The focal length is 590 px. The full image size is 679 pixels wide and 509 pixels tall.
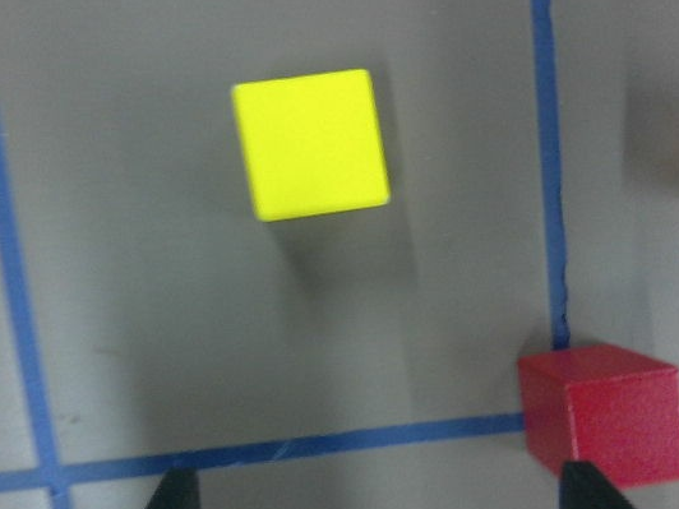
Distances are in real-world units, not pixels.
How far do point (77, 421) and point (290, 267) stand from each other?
0.441 ft

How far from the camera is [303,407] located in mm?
307

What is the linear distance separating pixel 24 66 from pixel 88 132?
41 millimetres

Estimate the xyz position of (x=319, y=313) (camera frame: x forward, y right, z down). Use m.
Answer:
(0.304, -0.010, 0.030)

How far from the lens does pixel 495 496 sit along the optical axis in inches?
12.71

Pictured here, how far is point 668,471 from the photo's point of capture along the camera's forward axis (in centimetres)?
26.1

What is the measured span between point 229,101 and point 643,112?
211 mm

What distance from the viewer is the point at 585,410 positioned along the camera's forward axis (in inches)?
10.25

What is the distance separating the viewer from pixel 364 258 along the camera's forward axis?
302 mm

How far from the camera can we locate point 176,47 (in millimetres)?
285

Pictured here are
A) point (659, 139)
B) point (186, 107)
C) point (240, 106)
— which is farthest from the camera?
point (659, 139)

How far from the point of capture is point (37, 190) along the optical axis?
0.935ft

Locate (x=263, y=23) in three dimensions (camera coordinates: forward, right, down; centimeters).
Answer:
(28.7, -3.7, -11.1)

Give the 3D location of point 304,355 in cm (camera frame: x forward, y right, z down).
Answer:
(30.5, -1.8, 5.2)

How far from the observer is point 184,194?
292 mm

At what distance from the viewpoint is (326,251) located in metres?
0.300

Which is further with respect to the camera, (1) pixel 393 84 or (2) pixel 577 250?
(2) pixel 577 250

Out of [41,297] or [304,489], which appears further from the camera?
[304,489]

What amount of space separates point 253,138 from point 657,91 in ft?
0.695

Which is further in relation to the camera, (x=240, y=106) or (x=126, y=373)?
(x=126, y=373)

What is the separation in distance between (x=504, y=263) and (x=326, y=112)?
12.8 cm

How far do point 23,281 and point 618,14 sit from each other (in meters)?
0.325

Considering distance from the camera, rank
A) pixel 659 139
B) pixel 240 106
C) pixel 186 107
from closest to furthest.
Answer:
pixel 240 106, pixel 186 107, pixel 659 139
